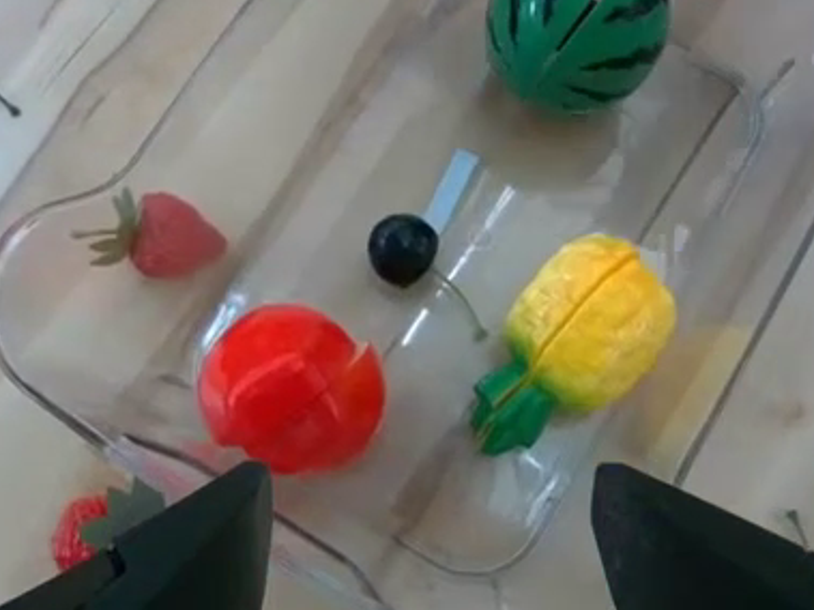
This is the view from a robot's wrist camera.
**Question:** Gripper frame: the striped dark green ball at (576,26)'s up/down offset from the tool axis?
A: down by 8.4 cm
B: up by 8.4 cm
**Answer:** B

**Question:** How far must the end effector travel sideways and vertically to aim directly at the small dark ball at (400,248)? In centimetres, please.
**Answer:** Left by 0.0 cm, then up by 1.1 cm

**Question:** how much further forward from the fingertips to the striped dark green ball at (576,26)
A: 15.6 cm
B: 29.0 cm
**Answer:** A

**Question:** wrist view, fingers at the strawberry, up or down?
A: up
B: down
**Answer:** A

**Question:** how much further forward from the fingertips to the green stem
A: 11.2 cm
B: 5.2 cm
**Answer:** A

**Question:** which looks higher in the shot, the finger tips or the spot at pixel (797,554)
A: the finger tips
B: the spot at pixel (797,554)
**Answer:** A

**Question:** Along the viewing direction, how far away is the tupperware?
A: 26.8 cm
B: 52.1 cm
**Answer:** A

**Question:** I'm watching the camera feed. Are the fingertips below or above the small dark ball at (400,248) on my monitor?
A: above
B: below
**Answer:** B

